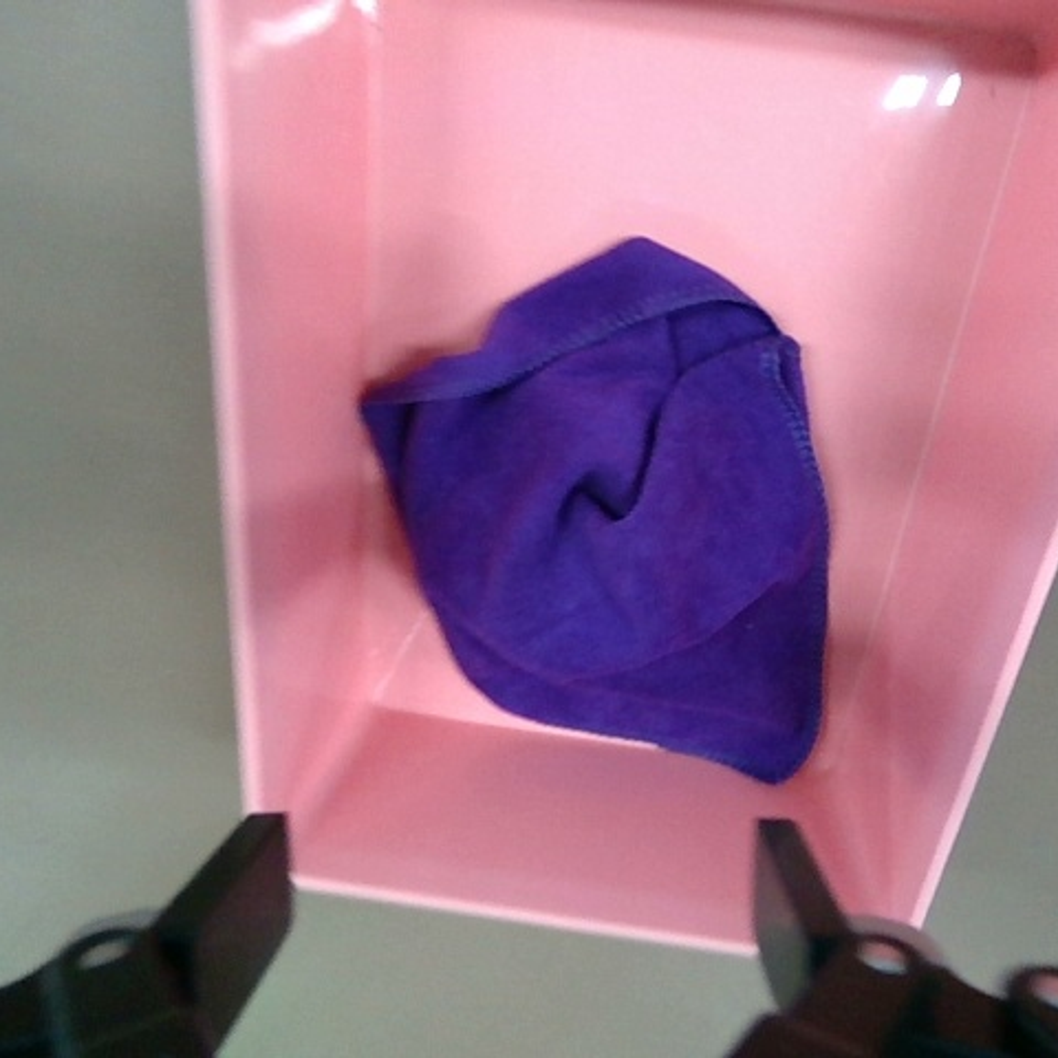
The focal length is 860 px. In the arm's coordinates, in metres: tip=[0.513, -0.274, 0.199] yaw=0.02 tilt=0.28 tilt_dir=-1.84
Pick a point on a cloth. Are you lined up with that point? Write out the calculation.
Cloth: pixel (605, 474)
Where the gripper would land: (586, 537)
Error right in the picture ≈ 0.006 m
Error up in the picture ≈ 0.022 m
Picture right, in the arm's axes = (cos(yaw), sin(yaw)) = (cos(0.02), sin(0.02)) = (1.000, 0.020)
Picture up, in the arm's axes = (-sin(yaw), cos(yaw)) = (-0.020, 1.000)
Move = error right × picture right + error up × picture up = 0.006 × (1.000, 0.020) + 0.022 × (-0.020, 1.000) = (0.006, 0.022) m
Goal = tip + move = (0.513, -0.274) + (0.006, 0.022) = (0.519, -0.252) m
Distance to move = √(0.006² + 0.022²) = 0.023 m
Lined up (within 0.02 m)? 0.023 ≥ 0.02, so no
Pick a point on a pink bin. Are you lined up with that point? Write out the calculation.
Pink bin: pixel (951, 188)
Where the gripper would land: (586, 537)
Error right in the picture ≈ 0.126 m
Error up in the picture ≈ 0.114 m
Picture right, in the arm's axes = (cos(yaw), sin(yaw)) = (cos(0.02), sin(0.02)) = (1.000, 0.020)
Picture up, in the arm's axes = (-sin(yaw), cos(yaw)) = (-0.020, 1.000)
Move = error right × picture right + error up × picture up = 0.126 × (1.000, 0.020) + 0.114 × (-0.020, 1.000) = (0.124, 0.117) m
Goal = tip + move = (0.513, -0.274) + (0.124, 0.117) = (0.637, -0.157) m
Distance to move = √(0.124² + 0.117²) = 0.170 m
Lined up (within 0.02 m)? 0.170 ≥ 0.02, so no
